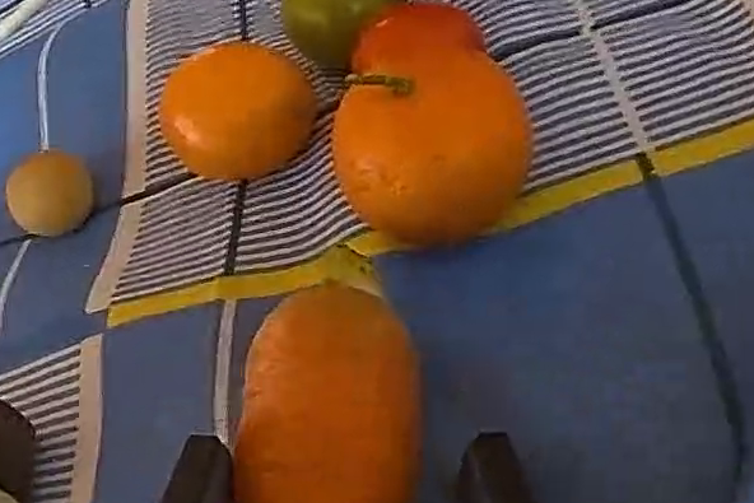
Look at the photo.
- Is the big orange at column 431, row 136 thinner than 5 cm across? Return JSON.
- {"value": true}
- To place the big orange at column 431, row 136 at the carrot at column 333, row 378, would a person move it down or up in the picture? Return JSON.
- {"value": "down"}
